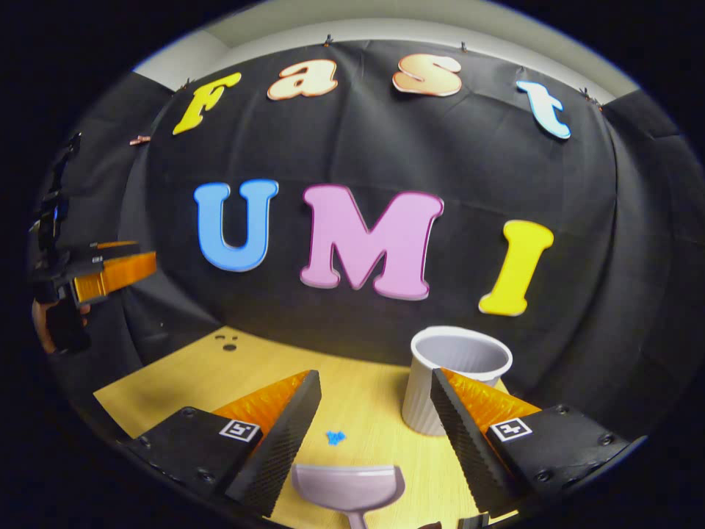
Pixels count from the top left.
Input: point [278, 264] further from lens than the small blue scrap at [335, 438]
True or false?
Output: True.
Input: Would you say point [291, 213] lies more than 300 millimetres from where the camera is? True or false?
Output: True.
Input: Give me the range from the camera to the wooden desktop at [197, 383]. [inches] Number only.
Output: 19.5
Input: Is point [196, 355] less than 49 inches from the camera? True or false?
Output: True.
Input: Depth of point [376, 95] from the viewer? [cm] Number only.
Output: 46.4
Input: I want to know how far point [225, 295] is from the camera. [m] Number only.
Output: 0.689
